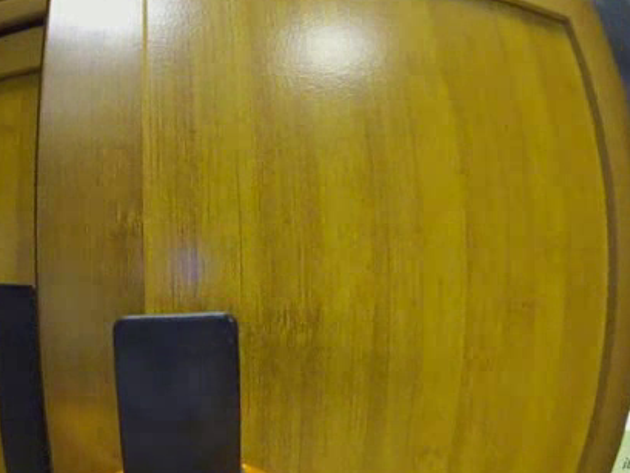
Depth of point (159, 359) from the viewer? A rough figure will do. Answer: approximately 10 cm
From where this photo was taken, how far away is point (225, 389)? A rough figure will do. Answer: approximately 10 cm
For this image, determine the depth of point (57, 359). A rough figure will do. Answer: approximately 13 cm
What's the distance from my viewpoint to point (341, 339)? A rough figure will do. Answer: approximately 17 cm
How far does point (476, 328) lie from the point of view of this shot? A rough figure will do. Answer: approximately 19 cm
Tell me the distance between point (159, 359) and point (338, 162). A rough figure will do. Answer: approximately 10 cm
